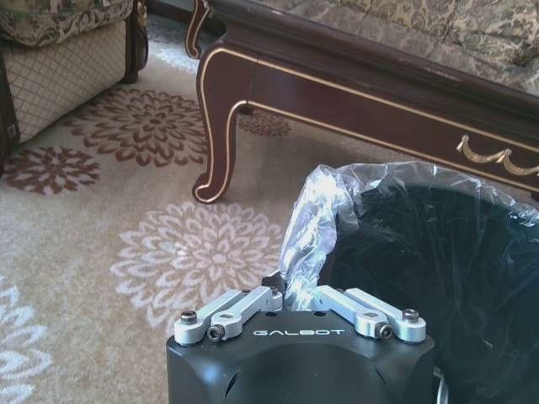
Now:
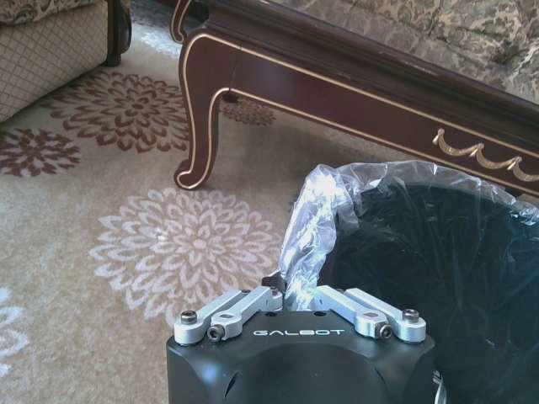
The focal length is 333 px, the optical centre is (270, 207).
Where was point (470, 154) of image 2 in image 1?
[496, 160]
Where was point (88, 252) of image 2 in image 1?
[109, 269]
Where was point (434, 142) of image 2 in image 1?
[459, 149]
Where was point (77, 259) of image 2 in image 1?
[99, 276]
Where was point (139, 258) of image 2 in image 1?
[159, 274]
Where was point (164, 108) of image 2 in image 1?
[181, 123]
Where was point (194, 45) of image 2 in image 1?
[211, 59]
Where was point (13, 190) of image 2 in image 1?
[36, 208]
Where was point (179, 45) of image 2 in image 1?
[195, 61]
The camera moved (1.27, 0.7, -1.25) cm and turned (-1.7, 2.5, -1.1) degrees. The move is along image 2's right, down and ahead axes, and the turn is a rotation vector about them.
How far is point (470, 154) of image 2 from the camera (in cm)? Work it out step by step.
In image 1: (496, 160)
Lens distortion: small
Corrected for the turn = (496, 160) rotated by (1.7, -2.5, 1.1) degrees = (477, 155)
Disparity in x = 477 - 470 = 7 px, too small to triangulate
Depth by eye ≈ 80.0 cm
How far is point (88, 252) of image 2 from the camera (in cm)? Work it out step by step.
In image 1: (109, 269)
Lens distortion: small
Corrected for the turn = (109, 269) rotated by (1.7, -2.5, 1.1) degrees = (90, 257)
Disparity in y = 257 - 252 = 5 px, too small to triangulate
Depth by eye ≈ 66.7 cm
